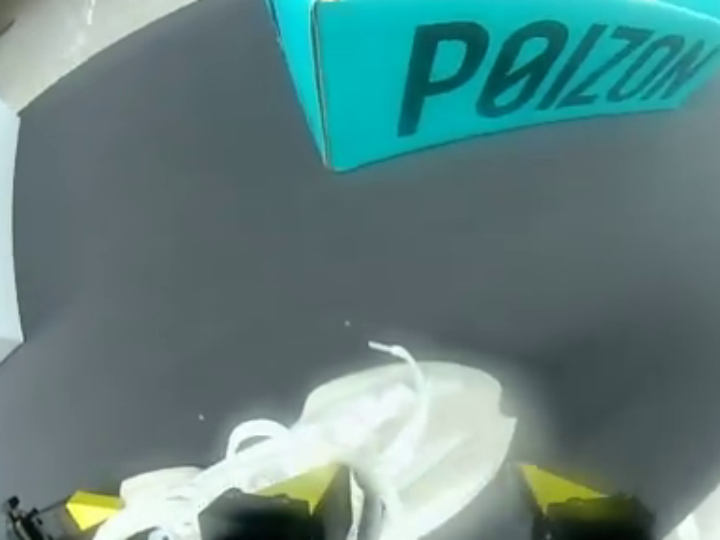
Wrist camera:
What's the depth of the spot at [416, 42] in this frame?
183 millimetres

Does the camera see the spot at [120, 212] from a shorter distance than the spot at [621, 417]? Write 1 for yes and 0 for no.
0

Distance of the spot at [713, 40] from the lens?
190 millimetres

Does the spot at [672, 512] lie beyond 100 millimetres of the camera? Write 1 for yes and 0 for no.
1

